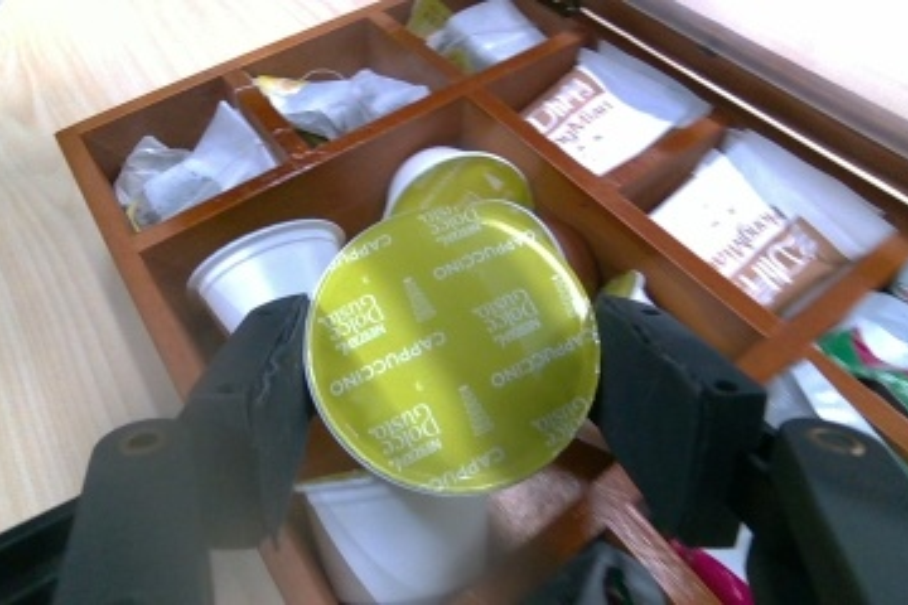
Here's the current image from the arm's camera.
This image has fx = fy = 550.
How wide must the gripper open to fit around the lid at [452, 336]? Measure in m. 0.048 m
